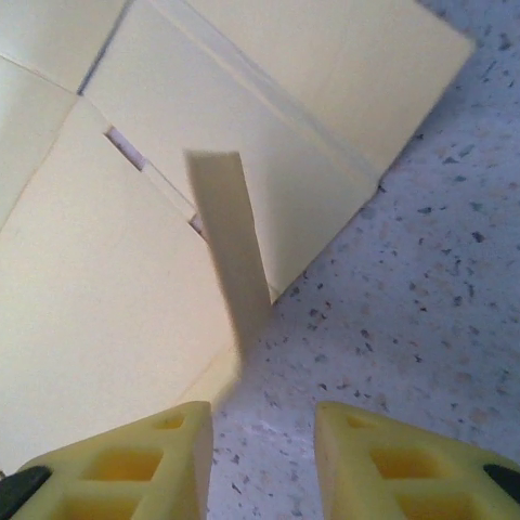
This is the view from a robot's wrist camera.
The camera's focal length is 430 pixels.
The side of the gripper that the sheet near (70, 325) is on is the left.
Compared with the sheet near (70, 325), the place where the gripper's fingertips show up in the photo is lower.
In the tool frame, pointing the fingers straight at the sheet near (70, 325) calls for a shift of 72 millimetres to the left and 20 millimetres down.
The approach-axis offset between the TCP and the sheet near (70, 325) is 66 millimetres.
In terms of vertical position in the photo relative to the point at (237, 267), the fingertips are further down.
